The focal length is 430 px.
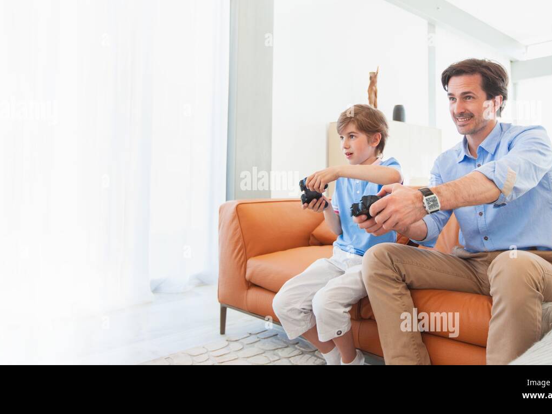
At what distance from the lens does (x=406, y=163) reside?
14.3ft

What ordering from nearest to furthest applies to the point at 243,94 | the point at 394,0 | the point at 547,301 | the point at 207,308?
the point at 547,301
the point at 207,308
the point at 243,94
the point at 394,0

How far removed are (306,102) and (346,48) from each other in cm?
86

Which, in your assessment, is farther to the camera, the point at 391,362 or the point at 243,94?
the point at 243,94

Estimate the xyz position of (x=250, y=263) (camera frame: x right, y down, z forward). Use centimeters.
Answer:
(-12, 26, 200)

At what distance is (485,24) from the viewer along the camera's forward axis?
617 cm

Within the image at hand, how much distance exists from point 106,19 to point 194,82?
0.70 metres

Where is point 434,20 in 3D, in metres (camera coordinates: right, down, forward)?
(1.92, -2.26, 5.26)

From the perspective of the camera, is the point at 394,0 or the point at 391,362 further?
the point at 394,0

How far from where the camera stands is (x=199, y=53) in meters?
3.10

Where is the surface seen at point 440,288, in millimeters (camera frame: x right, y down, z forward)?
(532, 262, 1400)

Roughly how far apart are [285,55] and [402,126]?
143 cm

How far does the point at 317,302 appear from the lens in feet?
4.87

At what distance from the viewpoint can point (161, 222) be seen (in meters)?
2.92

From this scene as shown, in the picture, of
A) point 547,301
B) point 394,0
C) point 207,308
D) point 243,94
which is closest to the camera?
point 547,301

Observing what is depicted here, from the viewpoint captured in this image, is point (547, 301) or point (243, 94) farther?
point (243, 94)

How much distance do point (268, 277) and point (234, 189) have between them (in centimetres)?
145

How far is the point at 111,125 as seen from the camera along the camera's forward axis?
2.59 m

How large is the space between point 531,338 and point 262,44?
288cm

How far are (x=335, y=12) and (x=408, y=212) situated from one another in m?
3.59

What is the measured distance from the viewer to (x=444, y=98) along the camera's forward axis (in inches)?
231

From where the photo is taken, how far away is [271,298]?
1.90 metres

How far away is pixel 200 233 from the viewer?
3140 mm
